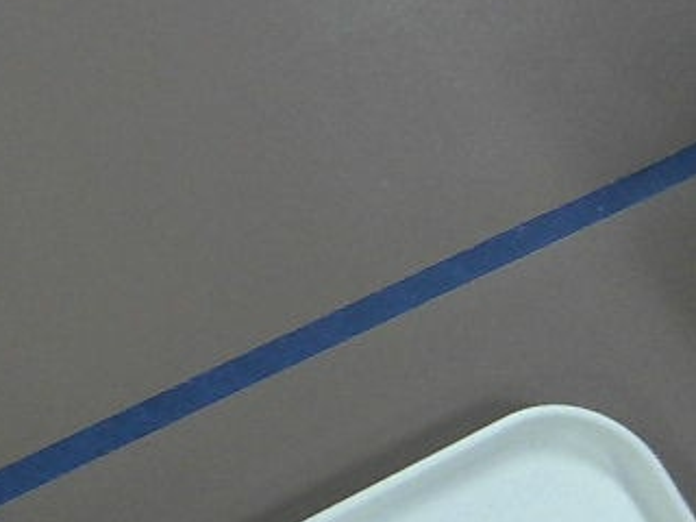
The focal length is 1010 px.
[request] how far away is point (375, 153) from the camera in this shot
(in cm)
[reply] The depth is 33.8 centimetres.
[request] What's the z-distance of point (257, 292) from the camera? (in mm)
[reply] It's roughly 320 millimetres from the lens.
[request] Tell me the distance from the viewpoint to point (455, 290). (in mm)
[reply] Roughly 328 millimetres.
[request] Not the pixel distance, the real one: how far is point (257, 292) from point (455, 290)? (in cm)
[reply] Roughly 6.3 centimetres in a straight line.
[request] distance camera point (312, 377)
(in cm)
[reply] About 31.4 centimetres.
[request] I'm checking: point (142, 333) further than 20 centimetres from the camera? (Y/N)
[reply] Y.
